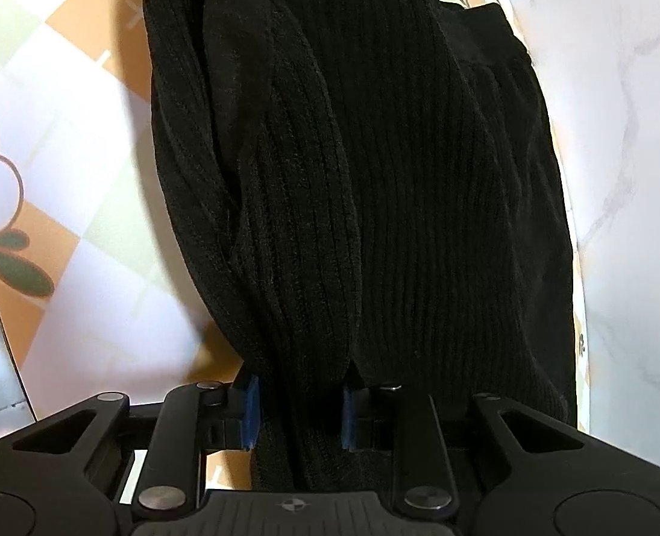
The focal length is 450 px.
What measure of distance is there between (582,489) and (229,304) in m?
0.10

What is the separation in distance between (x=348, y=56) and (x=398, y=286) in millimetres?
92

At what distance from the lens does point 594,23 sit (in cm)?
42.5

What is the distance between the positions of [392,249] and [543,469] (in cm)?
11.9

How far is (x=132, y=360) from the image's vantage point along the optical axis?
0.13 metres

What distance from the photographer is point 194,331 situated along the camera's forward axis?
14.6cm

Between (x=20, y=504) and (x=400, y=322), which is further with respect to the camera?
(x=400, y=322)

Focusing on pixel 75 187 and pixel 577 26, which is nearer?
pixel 75 187

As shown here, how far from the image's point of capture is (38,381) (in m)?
0.11

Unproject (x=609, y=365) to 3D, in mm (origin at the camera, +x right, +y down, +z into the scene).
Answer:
(392, 138, 533)

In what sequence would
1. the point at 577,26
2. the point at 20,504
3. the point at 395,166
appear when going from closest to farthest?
the point at 20,504, the point at 395,166, the point at 577,26

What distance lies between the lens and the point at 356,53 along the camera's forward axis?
0.16 m

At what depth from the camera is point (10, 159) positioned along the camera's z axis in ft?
0.35

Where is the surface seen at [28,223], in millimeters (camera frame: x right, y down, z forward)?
(-88, -13, 110)

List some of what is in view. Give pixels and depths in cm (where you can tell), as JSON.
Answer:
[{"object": "worktop", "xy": [652, 104], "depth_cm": 41.1}, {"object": "checked mat", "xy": [61, 49], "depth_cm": 11.5}, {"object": "pants", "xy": [351, 140]}]

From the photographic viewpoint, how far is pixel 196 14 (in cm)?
12.5

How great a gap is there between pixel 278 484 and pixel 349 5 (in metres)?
0.18

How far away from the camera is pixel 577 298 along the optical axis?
50.5 centimetres
